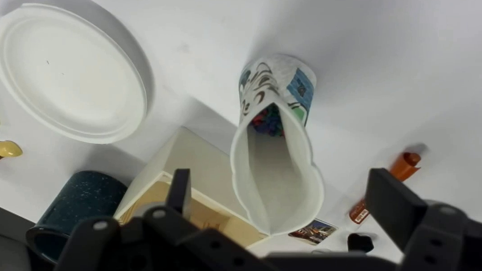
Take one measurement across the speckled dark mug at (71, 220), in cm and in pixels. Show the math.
Actual span ≈ 12.6 cm
Endpoints: (42, 257), (108, 175)
Apparent span = √((108 - 42)² + (257 - 175)²) = 105 px
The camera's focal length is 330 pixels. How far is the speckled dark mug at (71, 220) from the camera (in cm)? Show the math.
Depth = focal length · actual span / apparent span = 330 · 12.6 / 105 = 39.6 cm
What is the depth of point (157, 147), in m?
0.37
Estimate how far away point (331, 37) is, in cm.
24.7
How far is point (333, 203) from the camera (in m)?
0.37
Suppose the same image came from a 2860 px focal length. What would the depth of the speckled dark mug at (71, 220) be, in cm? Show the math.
Depth = focal length · actual span / apparent span = 2860 · 12.6 / 105 = 343.2 cm
